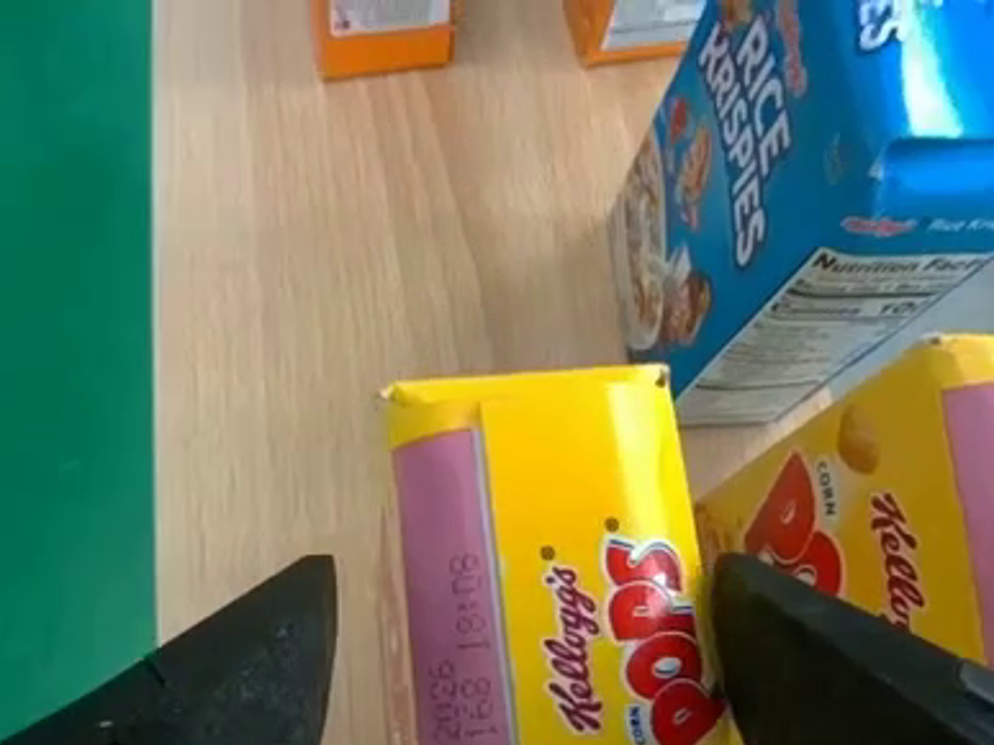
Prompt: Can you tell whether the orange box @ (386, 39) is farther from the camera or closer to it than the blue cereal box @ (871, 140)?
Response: farther

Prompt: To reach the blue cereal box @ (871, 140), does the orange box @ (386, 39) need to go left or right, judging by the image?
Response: right

